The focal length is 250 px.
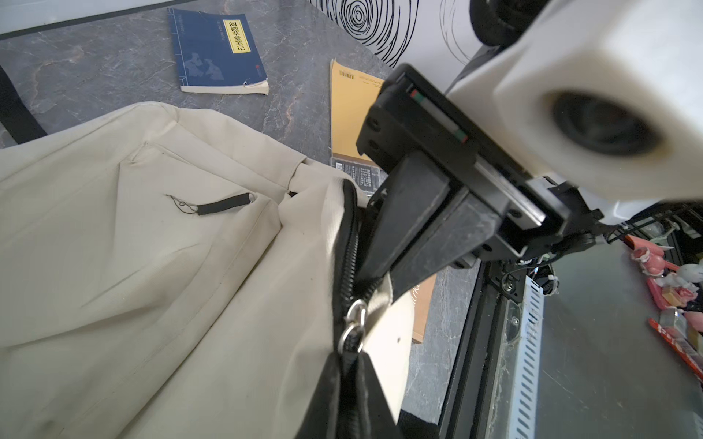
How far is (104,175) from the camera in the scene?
25.5 centimetres

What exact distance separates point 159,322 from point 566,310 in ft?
2.026

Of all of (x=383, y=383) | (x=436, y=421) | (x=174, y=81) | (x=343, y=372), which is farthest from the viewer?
(x=174, y=81)

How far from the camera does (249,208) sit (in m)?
0.264

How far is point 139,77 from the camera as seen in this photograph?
0.357m

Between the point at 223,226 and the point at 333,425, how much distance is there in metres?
0.238

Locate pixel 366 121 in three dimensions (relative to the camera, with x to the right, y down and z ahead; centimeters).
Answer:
(0.8, -4.3, 11.2)

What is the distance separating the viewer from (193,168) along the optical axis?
0.279 meters

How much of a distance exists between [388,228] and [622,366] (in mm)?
627

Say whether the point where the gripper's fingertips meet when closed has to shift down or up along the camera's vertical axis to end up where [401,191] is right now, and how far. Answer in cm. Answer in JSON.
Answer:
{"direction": "up", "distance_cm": 6.2}

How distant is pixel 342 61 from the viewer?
55.6 cm

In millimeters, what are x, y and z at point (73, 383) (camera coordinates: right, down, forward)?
(-210, 115, 187)

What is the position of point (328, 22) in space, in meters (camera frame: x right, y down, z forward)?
(-0.050, -0.463, 0.608)

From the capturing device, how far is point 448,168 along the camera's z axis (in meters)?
0.099

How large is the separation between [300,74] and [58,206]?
0.404 metres

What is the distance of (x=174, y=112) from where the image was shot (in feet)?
0.950

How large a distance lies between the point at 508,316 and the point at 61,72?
2.347 ft

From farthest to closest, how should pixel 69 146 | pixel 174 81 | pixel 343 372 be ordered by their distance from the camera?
pixel 174 81 → pixel 69 146 → pixel 343 372

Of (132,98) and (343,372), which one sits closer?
(343,372)

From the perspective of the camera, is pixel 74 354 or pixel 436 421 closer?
pixel 74 354

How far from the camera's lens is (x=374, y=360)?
0.102 m

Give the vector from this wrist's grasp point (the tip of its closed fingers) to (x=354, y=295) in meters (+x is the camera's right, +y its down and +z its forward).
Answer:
(0.002, -0.022, 0.006)

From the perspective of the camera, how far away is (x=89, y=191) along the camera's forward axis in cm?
24.6

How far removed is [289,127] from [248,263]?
0.822ft

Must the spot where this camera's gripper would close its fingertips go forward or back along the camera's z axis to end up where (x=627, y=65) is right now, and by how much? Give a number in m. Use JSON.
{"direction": "back", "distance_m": 0.059}

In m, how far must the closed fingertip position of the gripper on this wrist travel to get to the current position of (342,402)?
0.020
